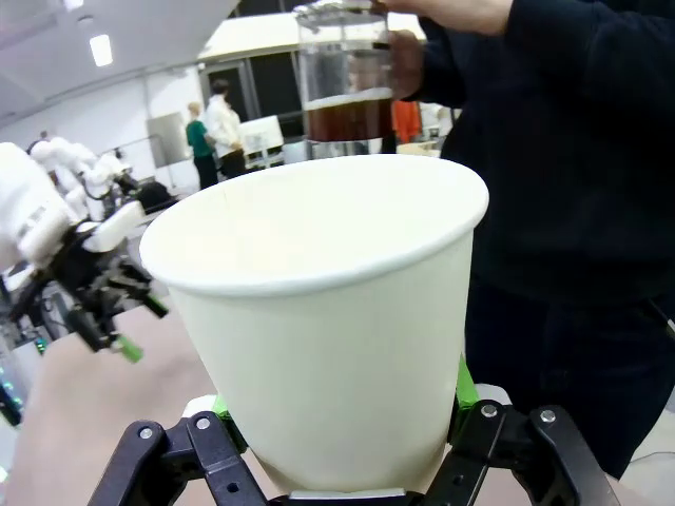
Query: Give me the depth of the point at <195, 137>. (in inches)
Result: 167.3 inches.
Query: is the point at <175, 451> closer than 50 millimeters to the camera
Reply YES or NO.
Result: NO.
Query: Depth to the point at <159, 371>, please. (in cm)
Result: 54.3 centimeters.
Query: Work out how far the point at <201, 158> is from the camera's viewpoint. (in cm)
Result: 434.1 centimeters.
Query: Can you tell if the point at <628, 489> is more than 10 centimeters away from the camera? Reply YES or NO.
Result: YES.
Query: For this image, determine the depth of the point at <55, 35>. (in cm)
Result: 232.7 centimeters.
